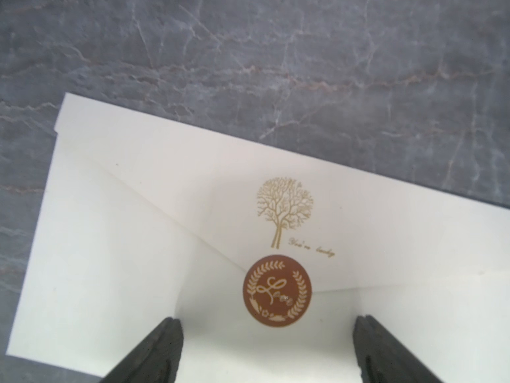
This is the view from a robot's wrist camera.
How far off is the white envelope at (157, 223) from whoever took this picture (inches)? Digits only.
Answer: 4
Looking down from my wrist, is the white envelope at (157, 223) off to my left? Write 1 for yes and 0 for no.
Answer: 1
